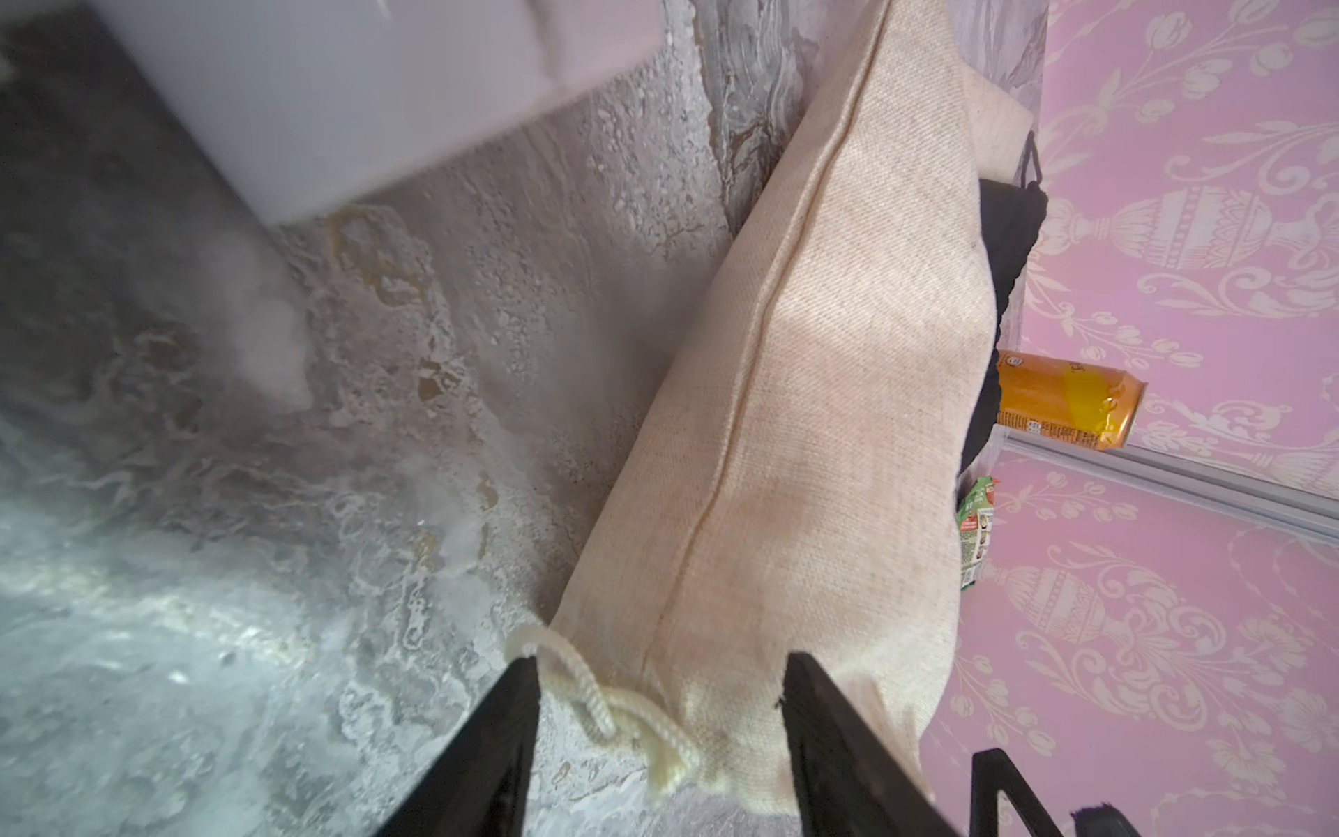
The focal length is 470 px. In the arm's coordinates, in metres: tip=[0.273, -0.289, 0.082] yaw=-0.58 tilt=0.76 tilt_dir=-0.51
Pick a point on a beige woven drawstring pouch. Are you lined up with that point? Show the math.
Beige woven drawstring pouch: pixel (774, 538)
Going straight down, the gripper lands at: (505, 519)
Gap right in the picture ≈ 0.039 m
Gap up in the picture ≈ 0.010 m (measured in the arm's xy plane; from this camera angle, the point appears below the landing spot)
Picture right, in the arm's axes = (cos(yaw), sin(yaw)) = (cos(-0.58), sin(-0.58)) = (0.836, -0.548)
Picture up, in the arm's axes = (-sin(yaw), cos(yaw)) = (0.548, 0.836)
Move = gap right × picture right + gap up × picture up = 0.039 × (0.836, -0.548) + 0.010 × (0.548, 0.836) = (0.038, -0.013) m
Target = tip + move = (0.273, -0.289) + (0.038, -0.013) = (0.311, -0.302) m
Distance to move = √(0.038² + (-0.013)²) = 0.040 m
Lined up (within 0.02 m)? 0.040 ≥ 0.02, so no
